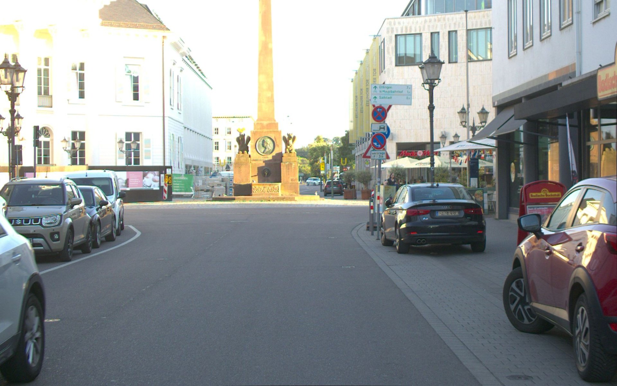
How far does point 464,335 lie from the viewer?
10.9m

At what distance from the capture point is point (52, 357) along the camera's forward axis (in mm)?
8238

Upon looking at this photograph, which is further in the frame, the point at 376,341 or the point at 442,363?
the point at 376,341

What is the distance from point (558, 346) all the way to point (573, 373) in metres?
1.36

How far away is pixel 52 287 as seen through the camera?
816 centimetres

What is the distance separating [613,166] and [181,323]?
15.8 metres

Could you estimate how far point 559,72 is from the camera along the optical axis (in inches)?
1169

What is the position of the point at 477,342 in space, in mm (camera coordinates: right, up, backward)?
(1601, -1424, -10312)

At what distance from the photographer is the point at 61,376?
8385 mm

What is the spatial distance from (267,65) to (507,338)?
170ft

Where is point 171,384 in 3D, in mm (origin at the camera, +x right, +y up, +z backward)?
(-991, -1422, -8081)

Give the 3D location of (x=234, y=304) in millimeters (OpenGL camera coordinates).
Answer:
(-864, -1365, -13157)

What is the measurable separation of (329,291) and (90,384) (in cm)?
683

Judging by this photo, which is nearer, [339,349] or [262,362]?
[262,362]

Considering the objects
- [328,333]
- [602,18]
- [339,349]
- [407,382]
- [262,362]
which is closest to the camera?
[407,382]

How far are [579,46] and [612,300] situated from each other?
20.7 metres

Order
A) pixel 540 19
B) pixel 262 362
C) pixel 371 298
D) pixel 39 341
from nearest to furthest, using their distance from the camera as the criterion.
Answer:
pixel 39 341 < pixel 262 362 < pixel 371 298 < pixel 540 19

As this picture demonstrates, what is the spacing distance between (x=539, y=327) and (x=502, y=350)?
845 mm

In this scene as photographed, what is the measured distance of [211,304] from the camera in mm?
13091

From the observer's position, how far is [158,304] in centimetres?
1309

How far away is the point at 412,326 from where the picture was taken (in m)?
11.4

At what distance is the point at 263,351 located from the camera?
965 centimetres

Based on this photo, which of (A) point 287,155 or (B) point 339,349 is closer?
(B) point 339,349
